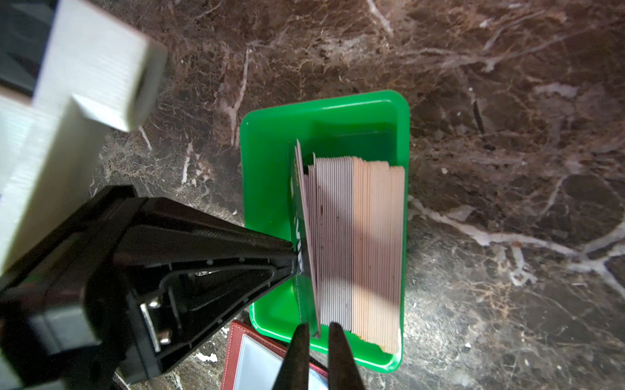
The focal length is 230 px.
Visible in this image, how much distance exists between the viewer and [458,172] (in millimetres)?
130

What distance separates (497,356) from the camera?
12.8cm

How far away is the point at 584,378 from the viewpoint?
11.3 cm

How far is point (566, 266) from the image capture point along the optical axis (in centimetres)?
11.3

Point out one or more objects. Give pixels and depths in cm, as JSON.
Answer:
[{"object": "leaning card", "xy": [305, 211], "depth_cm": 11.7}, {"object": "green tray", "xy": [267, 169], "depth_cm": 15.1}]

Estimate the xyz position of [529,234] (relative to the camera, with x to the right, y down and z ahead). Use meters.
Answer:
(0.115, 0.020, 0.119)

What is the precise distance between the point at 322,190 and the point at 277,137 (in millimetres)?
54

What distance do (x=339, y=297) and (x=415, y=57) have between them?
5.24 inches

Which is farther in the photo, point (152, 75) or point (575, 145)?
point (575, 145)

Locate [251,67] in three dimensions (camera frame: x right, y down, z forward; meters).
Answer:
(-0.047, -0.092, 0.184)

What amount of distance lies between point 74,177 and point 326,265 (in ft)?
0.36

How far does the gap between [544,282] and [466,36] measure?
5.06 inches

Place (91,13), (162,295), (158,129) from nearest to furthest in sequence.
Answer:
(91,13) < (162,295) < (158,129)

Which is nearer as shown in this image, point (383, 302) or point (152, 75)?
point (152, 75)

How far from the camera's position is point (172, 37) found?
0.22 metres

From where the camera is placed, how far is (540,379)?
0.12 m

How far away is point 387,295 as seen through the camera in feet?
0.35

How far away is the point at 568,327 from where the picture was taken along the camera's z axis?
0.11m
